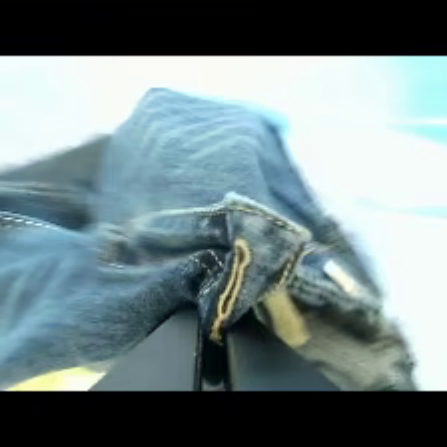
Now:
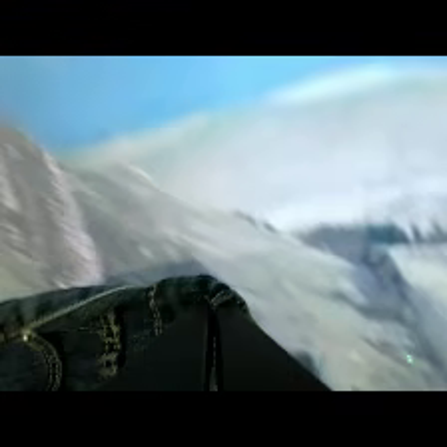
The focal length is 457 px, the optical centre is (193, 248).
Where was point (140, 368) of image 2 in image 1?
on the gripper
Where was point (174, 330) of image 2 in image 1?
on the gripper
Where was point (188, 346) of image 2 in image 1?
on the gripper
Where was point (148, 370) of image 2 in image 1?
on the gripper
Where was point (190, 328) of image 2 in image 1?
on the gripper
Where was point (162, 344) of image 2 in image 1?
on the gripper
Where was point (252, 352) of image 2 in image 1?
on the gripper
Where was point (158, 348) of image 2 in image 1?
on the gripper
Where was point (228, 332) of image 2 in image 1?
on the gripper
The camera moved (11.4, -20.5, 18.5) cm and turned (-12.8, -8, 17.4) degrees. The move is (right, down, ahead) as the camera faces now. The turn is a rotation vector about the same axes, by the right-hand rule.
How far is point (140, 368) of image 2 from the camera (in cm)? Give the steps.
In image 1: it moves with the camera, so can't triangulate
Depth ≈ 10.5 cm
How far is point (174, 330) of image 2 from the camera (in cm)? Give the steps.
In image 1: it moves with the camera, so can't triangulate
Depth ≈ 13.0 cm
